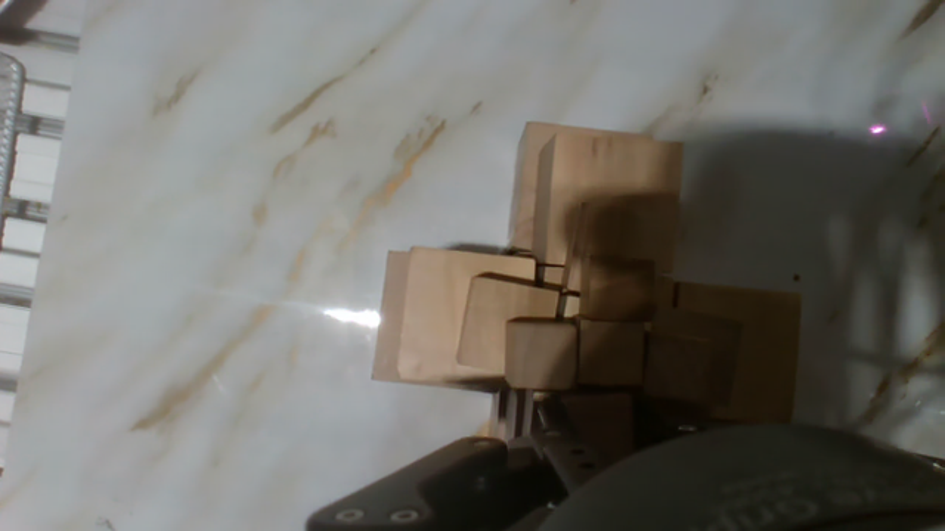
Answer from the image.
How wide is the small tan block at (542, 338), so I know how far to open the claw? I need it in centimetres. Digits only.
2
